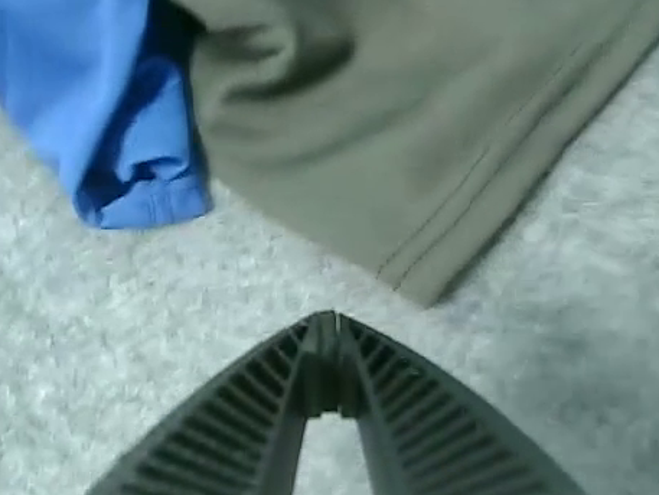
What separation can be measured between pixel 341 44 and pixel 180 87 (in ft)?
0.195

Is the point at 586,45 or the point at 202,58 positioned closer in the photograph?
the point at 586,45

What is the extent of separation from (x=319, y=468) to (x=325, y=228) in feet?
0.249

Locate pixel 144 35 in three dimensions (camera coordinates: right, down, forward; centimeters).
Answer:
(-6.2, -7.2, 22.3)

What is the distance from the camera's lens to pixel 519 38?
0.212 metres

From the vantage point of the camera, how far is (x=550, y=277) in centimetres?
20.5

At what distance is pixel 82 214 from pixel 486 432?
177 mm

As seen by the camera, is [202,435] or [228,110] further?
[228,110]

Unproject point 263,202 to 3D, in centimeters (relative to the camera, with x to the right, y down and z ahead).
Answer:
(-2.3, -1.5, 22.6)

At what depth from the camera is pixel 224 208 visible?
0.779 feet

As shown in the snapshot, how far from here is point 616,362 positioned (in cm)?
19.5

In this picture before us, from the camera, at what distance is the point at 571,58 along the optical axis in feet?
0.683

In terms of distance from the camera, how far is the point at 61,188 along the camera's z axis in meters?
0.254

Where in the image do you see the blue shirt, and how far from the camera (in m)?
[59, 31], 0.228 m

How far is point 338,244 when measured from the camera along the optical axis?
0.701 ft

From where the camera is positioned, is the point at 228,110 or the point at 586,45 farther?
the point at 228,110

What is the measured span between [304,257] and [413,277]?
0.043m

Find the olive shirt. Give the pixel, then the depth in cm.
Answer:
(405, 88), 21.9 cm

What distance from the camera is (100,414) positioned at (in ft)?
0.760
